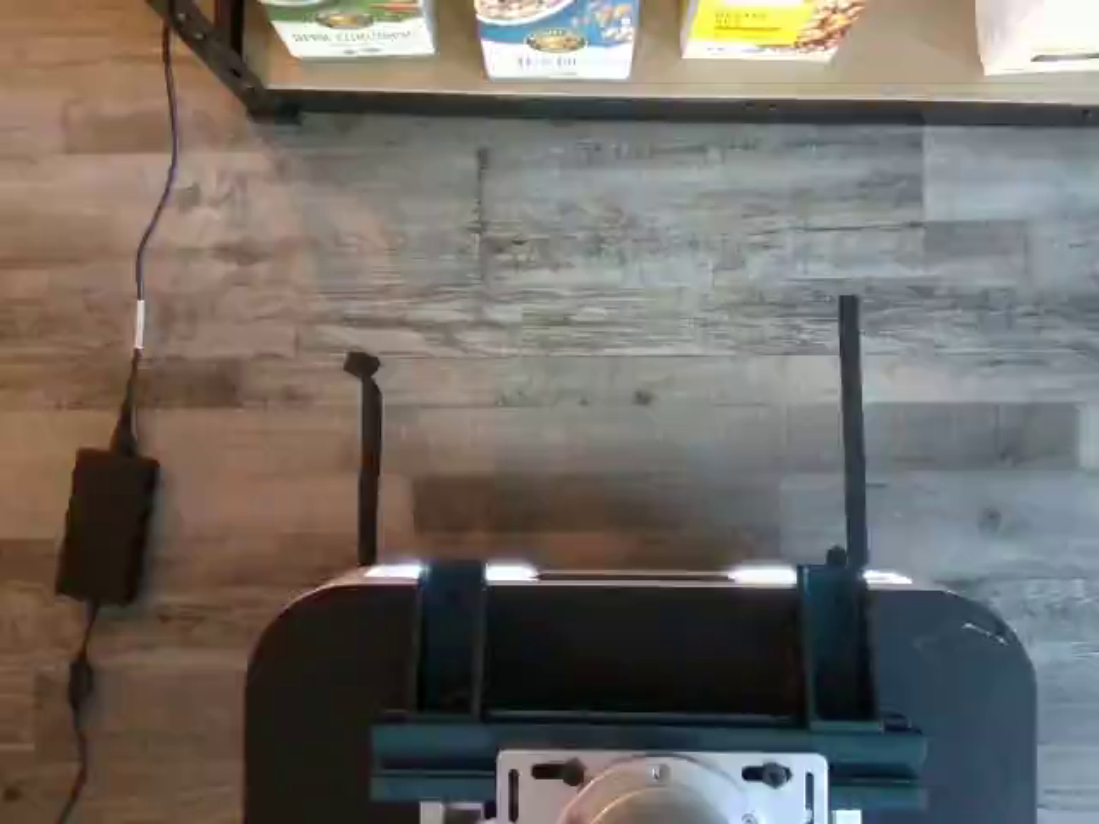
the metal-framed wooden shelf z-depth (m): 0.921
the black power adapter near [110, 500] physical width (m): 0.075
